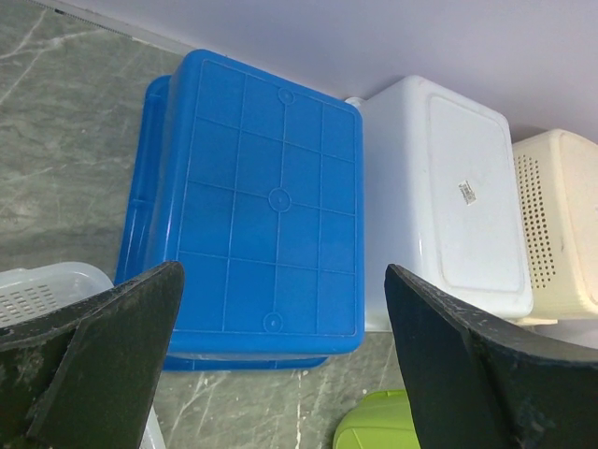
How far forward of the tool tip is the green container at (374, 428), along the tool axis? 0.024 m along the approach axis.
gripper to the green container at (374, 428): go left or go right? That's right.
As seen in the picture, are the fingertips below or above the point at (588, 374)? The fingertips appear above the point at (588, 374) in the picture.
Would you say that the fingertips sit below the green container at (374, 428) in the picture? No.
